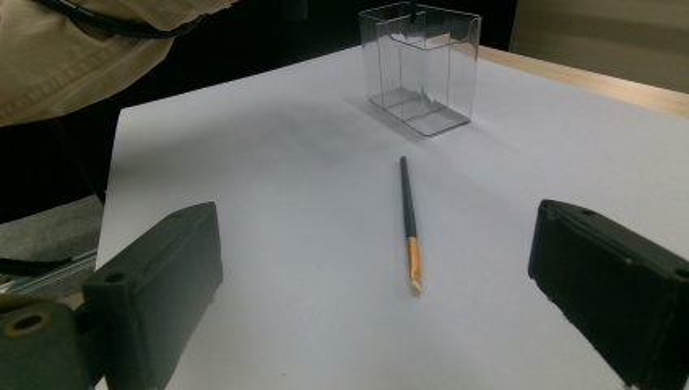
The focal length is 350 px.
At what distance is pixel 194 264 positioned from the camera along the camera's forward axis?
0.076m

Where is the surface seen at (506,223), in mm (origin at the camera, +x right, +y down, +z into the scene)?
(112, 20, 244)

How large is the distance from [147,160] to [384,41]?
288 millimetres

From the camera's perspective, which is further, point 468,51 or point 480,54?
point 480,54

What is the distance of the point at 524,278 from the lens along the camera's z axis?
0.206 metres

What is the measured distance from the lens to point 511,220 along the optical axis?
245mm

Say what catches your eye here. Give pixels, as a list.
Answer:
- clear box (421, 67)

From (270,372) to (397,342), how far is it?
0.068 metres

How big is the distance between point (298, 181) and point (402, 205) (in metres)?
0.100

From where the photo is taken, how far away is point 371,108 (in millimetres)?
420

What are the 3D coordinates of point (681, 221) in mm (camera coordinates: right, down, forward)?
(215, 18, 224)

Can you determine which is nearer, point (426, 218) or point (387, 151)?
point (426, 218)

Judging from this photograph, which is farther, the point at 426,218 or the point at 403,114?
the point at 403,114

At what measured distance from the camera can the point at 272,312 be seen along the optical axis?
8.36 inches

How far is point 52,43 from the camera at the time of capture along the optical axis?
30.7 centimetres

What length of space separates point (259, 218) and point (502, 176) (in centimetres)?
20.0

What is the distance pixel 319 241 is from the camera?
0.255 meters

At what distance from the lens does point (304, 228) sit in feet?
0.881
